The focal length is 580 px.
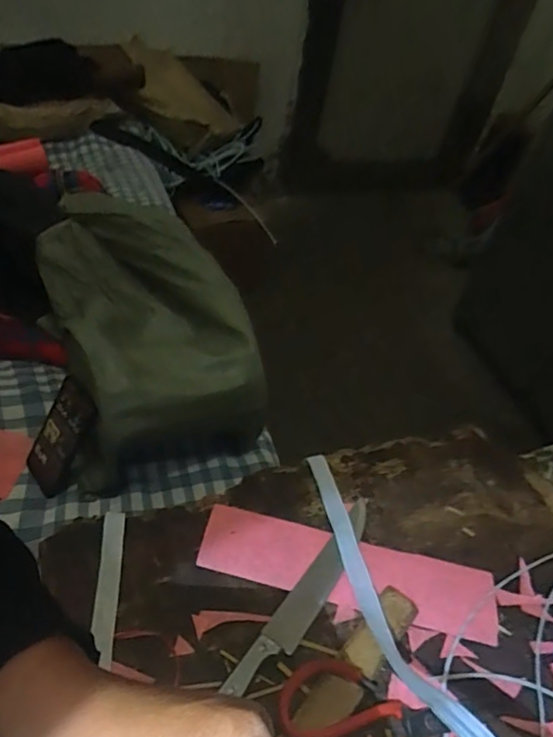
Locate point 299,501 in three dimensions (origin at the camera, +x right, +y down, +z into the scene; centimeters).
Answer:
(2.3, 13.5, 57.5)

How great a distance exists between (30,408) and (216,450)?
30.4cm

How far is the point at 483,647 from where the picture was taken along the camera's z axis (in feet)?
1.63

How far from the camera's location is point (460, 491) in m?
0.62

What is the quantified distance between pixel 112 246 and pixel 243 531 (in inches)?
22.10

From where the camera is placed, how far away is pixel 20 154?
117.5cm

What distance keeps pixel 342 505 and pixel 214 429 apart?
0.29m

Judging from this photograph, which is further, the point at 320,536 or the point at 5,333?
the point at 5,333

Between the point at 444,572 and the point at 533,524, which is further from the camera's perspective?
the point at 533,524

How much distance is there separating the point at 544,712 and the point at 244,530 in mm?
286

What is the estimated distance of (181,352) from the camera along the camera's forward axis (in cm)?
78.9

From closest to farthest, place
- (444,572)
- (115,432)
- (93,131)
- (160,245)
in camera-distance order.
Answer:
(444,572), (115,432), (160,245), (93,131)

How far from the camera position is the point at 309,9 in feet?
6.87

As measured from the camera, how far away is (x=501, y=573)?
0.56 metres

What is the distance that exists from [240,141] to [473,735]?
1.88 m

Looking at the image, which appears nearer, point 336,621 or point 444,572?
point 336,621

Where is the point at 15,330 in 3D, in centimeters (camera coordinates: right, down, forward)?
(-43.9, -6.4, 94.4)

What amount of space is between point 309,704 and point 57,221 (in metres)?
0.81

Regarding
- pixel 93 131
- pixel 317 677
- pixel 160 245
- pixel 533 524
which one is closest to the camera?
pixel 317 677

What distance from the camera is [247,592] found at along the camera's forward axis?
0.49 m

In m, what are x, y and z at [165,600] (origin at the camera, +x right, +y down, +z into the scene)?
(-0.097, 0.203, 0.475)

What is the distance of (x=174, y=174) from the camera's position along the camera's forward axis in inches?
68.32

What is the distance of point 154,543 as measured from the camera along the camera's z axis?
510 mm
